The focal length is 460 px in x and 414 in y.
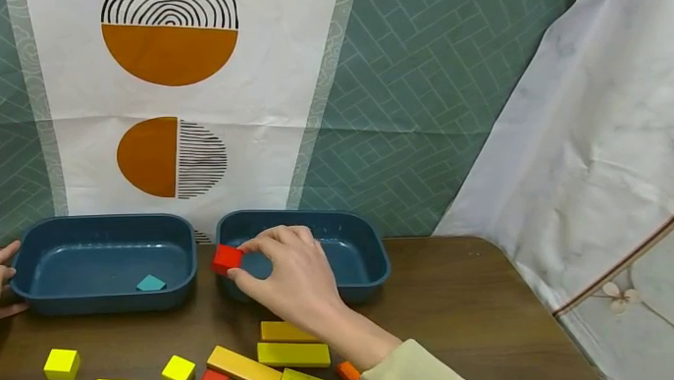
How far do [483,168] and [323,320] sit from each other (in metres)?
0.421

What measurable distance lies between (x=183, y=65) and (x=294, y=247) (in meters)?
0.274

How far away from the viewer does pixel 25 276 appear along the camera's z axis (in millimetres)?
580

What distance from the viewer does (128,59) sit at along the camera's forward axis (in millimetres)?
508

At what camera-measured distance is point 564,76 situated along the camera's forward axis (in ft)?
2.350

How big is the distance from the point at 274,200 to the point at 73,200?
29.9 centimetres

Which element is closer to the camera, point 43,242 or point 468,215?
point 43,242

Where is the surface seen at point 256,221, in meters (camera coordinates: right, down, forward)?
(-0.122, 0.054, 0.707)

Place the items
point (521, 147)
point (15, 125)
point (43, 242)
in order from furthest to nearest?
point (521, 147) > point (43, 242) > point (15, 125)

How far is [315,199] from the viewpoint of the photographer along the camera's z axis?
72.9 cm

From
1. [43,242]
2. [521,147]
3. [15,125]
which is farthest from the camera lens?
[521,147]

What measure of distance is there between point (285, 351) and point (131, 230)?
12.66 inches

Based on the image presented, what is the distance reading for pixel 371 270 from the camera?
2.392 ft

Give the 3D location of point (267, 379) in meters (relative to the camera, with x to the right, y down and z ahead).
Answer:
(-0.081, 0.251, 0.540)

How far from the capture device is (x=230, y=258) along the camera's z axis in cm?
52.9

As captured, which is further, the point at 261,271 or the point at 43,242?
the point at 43,242

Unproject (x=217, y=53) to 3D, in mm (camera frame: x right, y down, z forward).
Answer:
(-140, -180, 540)

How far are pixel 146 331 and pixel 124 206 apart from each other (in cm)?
21.0

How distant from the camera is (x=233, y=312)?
2.033 feet

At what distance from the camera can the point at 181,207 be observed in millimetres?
672

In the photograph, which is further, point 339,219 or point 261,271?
point 339,219

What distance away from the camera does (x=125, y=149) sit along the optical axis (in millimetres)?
588

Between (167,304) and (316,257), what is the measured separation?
0.236 meters
